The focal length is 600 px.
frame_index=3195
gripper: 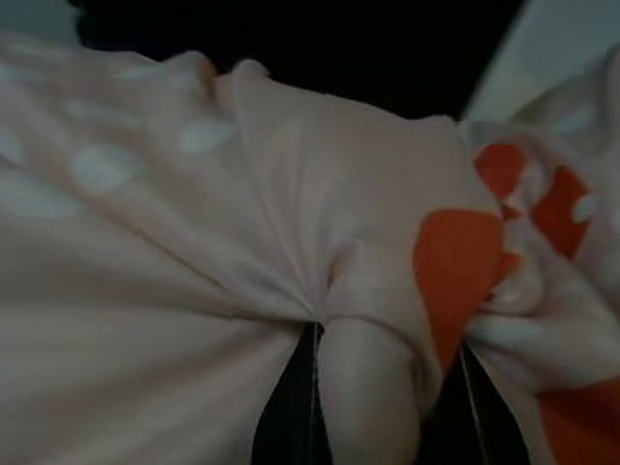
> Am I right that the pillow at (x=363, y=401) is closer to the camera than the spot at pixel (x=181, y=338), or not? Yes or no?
Yes
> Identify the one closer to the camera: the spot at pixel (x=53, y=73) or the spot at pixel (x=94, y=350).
The spot at pixel (x=94, y=350)
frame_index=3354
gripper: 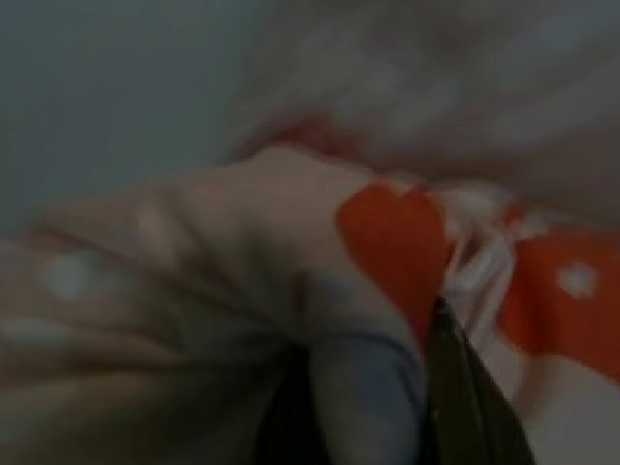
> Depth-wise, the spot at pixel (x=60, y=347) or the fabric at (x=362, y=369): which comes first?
The fabric at (x=362, y=369)
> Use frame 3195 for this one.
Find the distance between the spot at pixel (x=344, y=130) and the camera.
Around 10.4 centimetres
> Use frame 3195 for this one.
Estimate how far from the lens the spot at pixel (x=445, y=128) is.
Around 10.9 centimetres
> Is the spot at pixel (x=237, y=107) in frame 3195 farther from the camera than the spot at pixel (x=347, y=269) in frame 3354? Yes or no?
Yes
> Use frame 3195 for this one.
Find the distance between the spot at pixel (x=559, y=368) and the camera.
Around 10.7 centimetres
